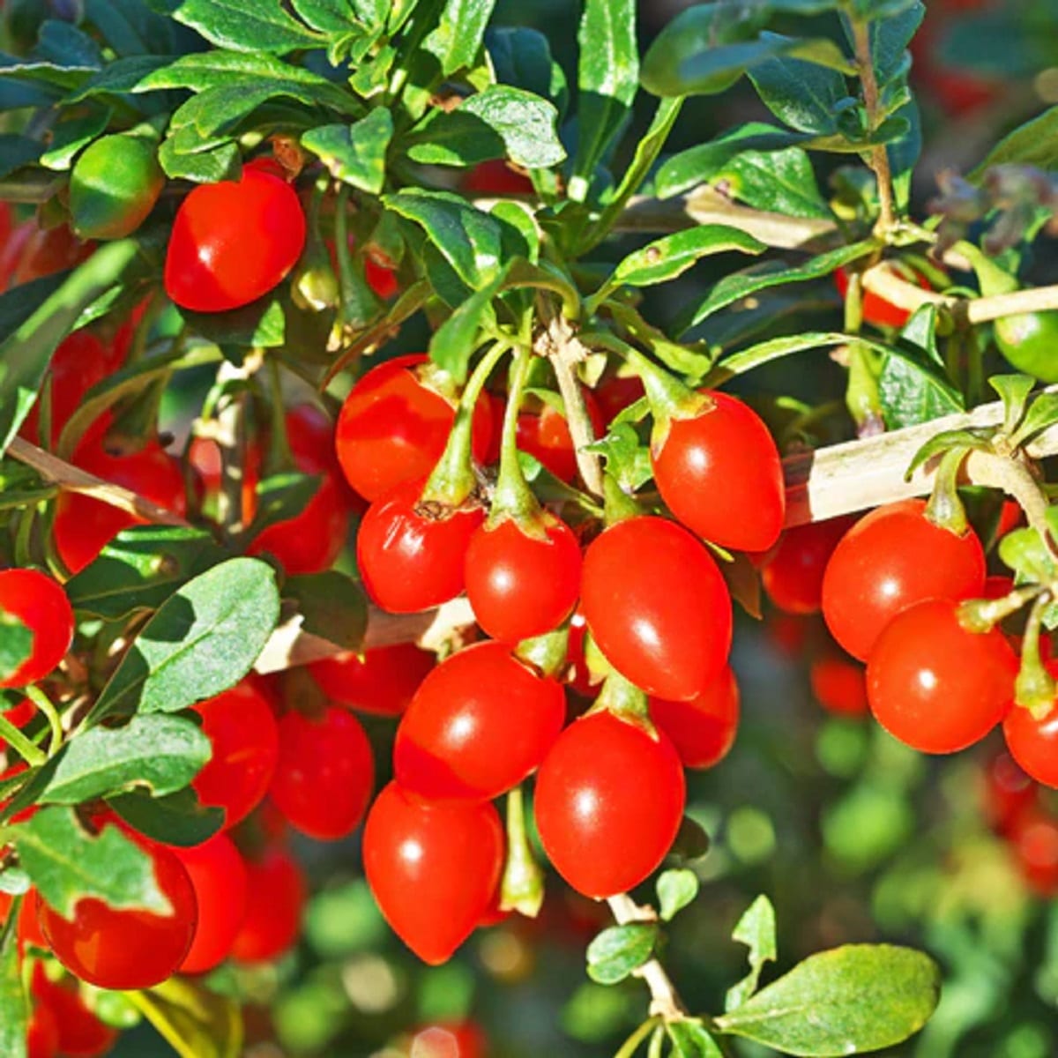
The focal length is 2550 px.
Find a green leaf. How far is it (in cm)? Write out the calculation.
Location: (771, 279)
Edge pixels: (677, 323), (872, 242)
Apparent size = √((872 − 677)² + (323 − 242)²) = 211 px
Physical size ≈ 1.8 cm
Depth = focal length × physical size / apparent size = 2550 × 1.8 / 211 = 21.8 cm
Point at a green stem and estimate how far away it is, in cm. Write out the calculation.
Location: (460, 438)
Edge pixels: (441, 502), (496, 340)
Apparent size = √((496 − 441)² + (502 − 340)²) = 171 px
Physical size ≈ 1.4 cm
Depth = focal length × physical size / apparent size = 2550 × 1.4 / 171 = 20.9 cm
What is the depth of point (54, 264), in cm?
24.0
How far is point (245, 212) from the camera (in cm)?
21.6
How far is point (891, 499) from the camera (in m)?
0.22
